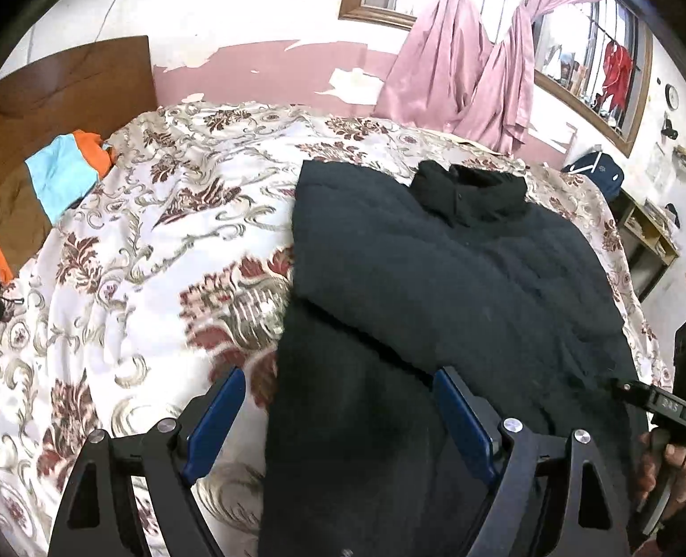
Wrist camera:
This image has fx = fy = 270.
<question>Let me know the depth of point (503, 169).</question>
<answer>829 mm</answer>
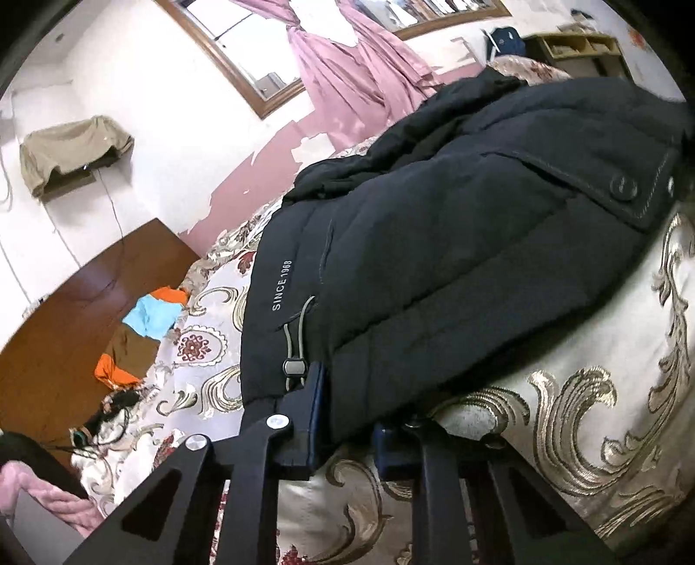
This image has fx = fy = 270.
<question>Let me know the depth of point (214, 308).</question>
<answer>281 mm</answer>
